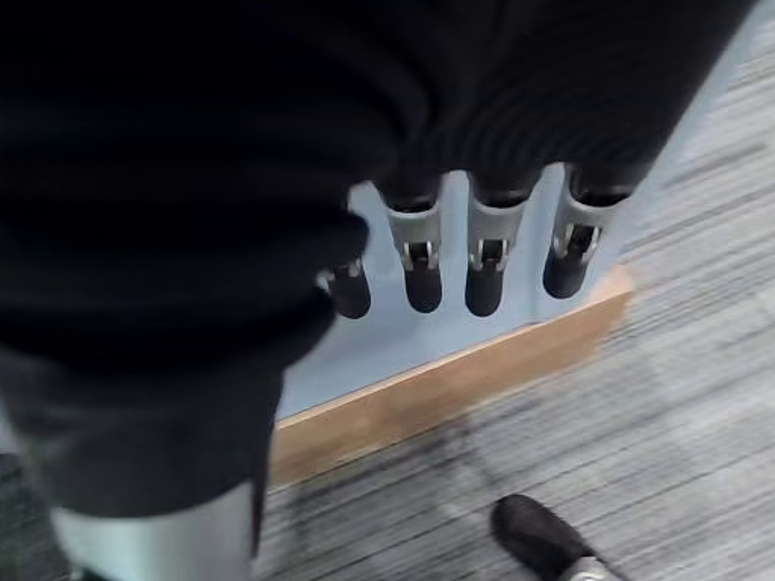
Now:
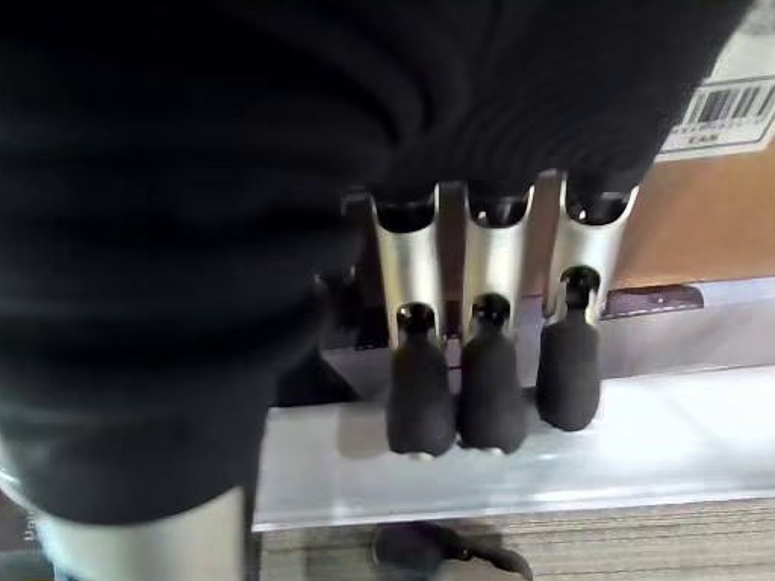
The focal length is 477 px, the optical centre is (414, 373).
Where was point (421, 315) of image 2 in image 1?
moved
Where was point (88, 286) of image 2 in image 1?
on the gripper
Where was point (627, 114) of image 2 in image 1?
on the gripper
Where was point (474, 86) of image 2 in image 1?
on the gripper
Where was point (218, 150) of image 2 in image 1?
on the gripper
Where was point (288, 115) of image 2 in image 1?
on the gripper
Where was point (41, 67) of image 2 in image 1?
on the gripper
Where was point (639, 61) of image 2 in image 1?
on the gripper
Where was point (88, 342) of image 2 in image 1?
on the gripper
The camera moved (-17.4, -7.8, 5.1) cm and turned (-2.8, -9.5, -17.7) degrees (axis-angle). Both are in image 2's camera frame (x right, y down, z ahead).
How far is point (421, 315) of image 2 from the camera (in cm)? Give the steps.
Match in image 1: it moved, so can't triangulate
Depth ≈ 12.4 cm
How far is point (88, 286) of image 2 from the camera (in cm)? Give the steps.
Match in image 1: it moves with the camera, so can't triangulate
Depth ≈ 5.0 cm
